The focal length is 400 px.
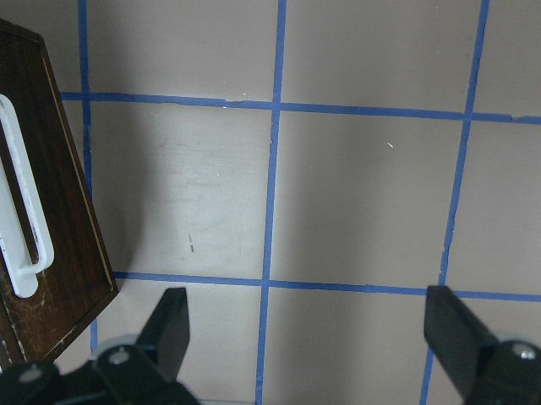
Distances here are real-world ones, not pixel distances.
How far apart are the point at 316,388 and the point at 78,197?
41.4 centimetres

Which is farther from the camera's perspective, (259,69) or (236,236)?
(236,236)

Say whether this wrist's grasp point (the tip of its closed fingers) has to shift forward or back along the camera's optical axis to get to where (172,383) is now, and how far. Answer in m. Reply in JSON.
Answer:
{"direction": "back", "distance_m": 0.070}

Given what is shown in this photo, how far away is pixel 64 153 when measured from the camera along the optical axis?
1.547 feet

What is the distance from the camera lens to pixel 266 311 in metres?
0.54

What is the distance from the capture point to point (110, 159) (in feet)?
1.65

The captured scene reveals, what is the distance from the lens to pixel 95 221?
1.680 feet

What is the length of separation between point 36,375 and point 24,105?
412 mm

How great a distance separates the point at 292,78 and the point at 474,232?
1.015 ft

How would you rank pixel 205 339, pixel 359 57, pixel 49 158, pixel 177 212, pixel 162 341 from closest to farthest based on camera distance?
1. pixel 162 341
2. pixel 49 158
3. pixel 359 57
4. pixel 177 212
5. pixel 205 339

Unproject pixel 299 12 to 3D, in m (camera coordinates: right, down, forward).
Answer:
(0.026, -0.223, 0.465)

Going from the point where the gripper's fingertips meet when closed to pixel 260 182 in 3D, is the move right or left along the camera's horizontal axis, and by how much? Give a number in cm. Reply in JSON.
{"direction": "left", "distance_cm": 3.3}

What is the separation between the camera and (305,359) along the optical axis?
55.8 cm

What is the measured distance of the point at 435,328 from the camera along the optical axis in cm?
13.5

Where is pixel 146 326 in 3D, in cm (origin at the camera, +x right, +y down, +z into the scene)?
(-3.9, 3.8, 11.9)

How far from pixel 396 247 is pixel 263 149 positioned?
0.22 metres

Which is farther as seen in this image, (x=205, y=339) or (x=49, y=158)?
(x=205, y=339)

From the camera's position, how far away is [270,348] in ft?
1.82

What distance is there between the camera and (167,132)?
1.624ft

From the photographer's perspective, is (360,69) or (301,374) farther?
(301,374)

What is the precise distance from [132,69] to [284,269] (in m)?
0.32

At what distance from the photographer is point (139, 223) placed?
20.43 inches

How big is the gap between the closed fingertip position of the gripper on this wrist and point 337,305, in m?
0.40

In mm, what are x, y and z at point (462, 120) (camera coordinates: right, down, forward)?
(229, -100, 489)

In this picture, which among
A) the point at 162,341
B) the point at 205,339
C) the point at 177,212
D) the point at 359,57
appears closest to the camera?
the point at 162,341

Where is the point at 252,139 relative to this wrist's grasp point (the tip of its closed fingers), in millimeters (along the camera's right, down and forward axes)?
(-43, -116, 337)

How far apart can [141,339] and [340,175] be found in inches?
16.39
